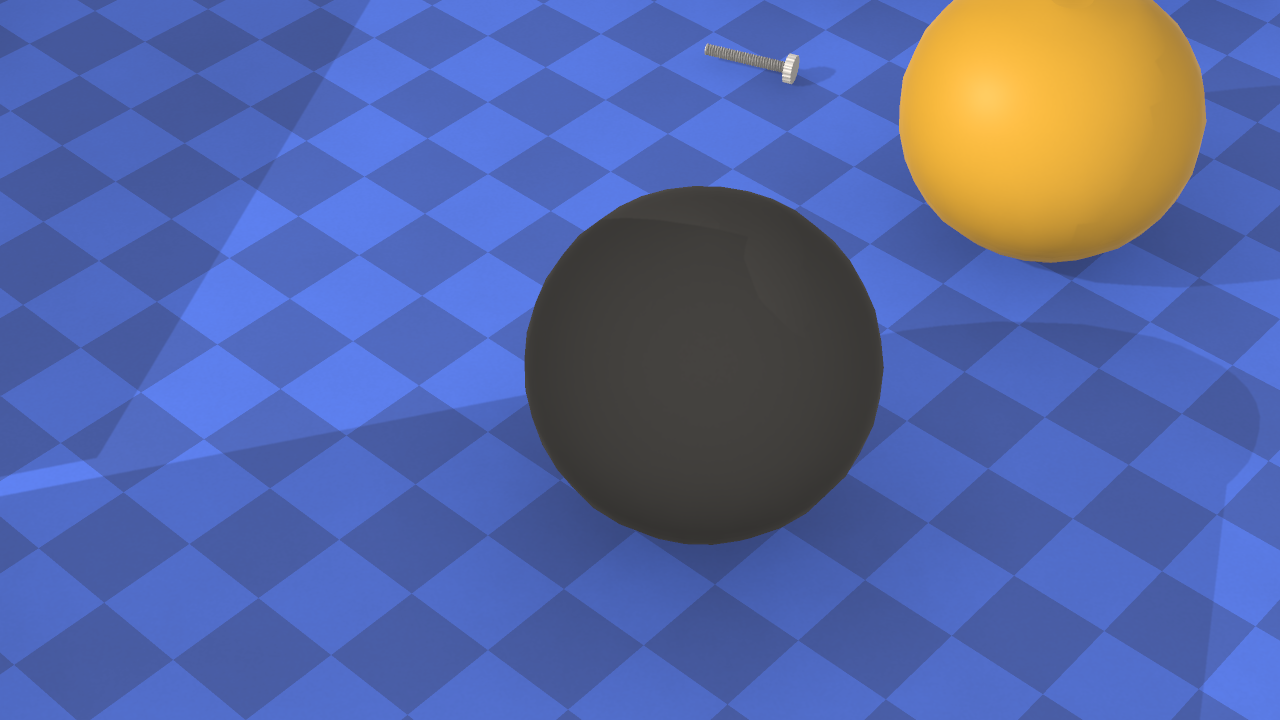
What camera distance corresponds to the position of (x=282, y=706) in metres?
0.38

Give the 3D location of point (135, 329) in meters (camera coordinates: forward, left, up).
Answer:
(0.452, 0.107, 0.006)

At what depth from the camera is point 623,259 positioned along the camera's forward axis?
37.3cm

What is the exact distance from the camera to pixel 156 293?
461mm

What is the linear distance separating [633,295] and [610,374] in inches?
0.56

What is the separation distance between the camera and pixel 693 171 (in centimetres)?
49.5

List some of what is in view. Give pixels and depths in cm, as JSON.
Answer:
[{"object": "ball", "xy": [703, 365], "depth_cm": 36.4}]

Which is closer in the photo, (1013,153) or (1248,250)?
(1013,153)

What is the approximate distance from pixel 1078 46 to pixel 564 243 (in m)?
0.12

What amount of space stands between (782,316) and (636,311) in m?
0.03

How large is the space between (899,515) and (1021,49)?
100 mm

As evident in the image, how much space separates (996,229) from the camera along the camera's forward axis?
449 millimetres

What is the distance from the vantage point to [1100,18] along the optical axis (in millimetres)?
438

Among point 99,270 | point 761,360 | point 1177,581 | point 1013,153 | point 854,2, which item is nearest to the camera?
point 761,360

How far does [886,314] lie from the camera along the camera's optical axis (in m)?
0.46

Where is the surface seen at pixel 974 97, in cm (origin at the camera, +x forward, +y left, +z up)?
(43.8, -6.9, 5.4)

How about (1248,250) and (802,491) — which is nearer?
(802,491)

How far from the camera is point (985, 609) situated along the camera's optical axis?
398 millimetres
